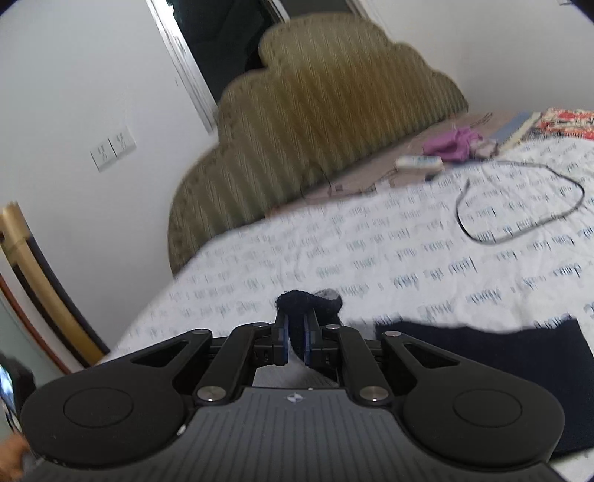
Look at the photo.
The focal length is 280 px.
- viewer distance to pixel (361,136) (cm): 119
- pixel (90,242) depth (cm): 84
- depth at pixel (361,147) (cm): 120
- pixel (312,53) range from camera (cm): 101
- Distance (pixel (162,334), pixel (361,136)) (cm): 114
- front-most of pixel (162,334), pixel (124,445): pixel (124,445)
